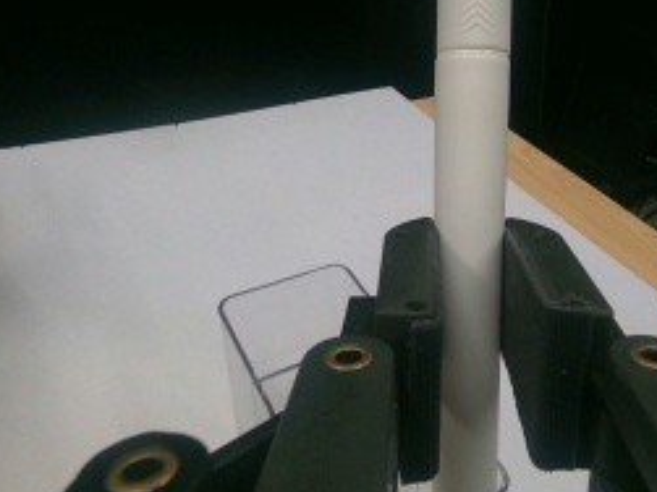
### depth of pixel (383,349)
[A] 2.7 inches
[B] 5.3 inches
[A]

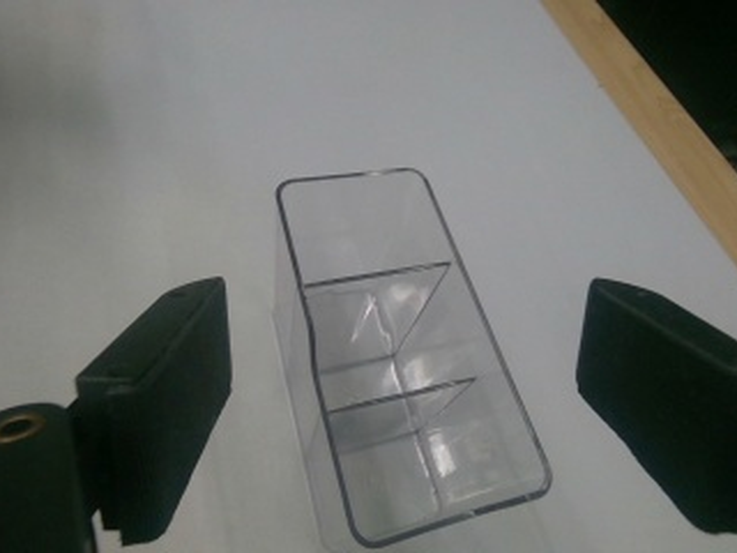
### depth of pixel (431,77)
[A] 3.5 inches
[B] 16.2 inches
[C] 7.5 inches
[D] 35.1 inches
[B]

